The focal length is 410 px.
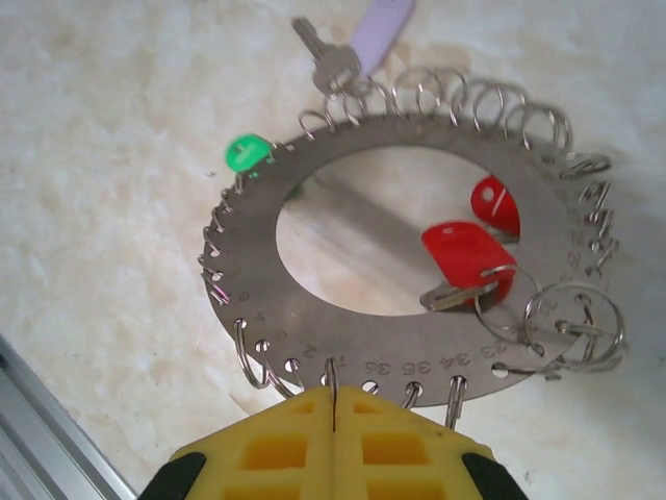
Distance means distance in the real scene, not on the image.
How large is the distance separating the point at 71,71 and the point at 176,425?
0.243 m

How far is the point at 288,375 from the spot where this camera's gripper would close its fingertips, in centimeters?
2.9

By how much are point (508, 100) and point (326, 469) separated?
17.4 centimetres

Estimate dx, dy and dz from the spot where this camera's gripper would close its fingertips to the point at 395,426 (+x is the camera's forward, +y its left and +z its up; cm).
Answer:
(-2.2, -1.0, 0.5)

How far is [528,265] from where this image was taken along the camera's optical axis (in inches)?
5.15

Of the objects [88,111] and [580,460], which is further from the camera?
[88,111]

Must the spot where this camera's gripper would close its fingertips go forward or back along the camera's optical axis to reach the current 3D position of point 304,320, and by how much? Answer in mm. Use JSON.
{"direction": "forward", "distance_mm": 41}

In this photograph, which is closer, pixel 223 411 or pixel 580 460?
pixel 580 460

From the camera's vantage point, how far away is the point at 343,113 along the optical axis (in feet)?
0.675

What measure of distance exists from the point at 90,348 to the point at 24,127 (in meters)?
0.167

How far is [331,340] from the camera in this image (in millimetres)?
126

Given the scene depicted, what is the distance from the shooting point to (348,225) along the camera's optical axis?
0.200 m

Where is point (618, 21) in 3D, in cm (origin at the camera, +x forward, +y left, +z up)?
(16.7, -11.8, 9.6)

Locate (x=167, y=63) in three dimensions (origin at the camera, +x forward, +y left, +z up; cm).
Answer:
(24.7, 10.1, 11.7)

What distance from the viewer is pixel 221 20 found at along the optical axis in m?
0.236

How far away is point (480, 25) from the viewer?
0.186 meters

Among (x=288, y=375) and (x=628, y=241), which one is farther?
(x=628, y=241)

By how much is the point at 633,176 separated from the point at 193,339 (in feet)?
0.728

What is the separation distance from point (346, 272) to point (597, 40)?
147 mm

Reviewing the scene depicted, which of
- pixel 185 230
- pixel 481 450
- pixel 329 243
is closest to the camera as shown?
pixel 481 450

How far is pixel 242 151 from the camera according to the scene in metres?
0.217

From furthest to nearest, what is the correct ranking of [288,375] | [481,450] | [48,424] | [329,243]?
1. [48,424]
2. [329,243]
3. [288,375]
4. [481,450]

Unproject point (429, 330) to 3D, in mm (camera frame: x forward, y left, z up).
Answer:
(122, -29, -23)

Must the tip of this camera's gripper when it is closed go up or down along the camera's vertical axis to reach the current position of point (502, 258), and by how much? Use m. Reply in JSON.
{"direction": "up", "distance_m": 0.034}

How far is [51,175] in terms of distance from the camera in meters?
0.275

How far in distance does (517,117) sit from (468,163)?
0.028m

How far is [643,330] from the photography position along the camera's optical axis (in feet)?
0.514
